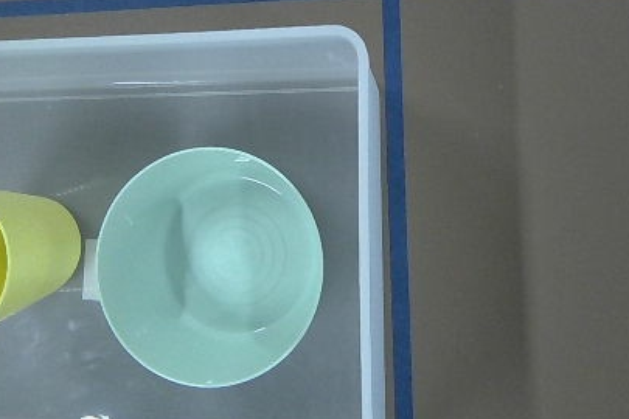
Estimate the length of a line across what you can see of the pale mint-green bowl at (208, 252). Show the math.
Actual size ≈ 12.1 cm
Edge pixels: (209, 148), (209, 387)
Size in the image = 387 − 148 = 239 px
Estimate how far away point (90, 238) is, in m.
0.428
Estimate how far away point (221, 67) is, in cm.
37.5
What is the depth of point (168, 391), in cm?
41.4
